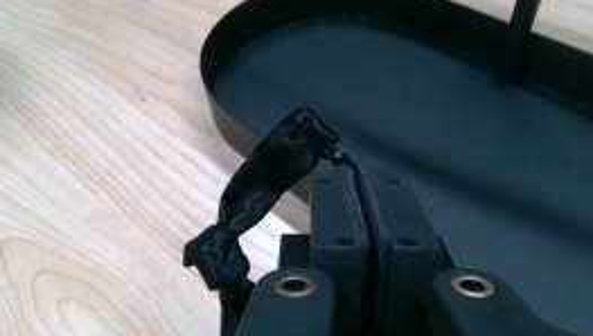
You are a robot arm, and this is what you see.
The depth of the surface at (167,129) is 28 centimetres.
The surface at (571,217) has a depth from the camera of 22 centimetres.
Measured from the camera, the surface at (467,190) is 23 centimetres away.
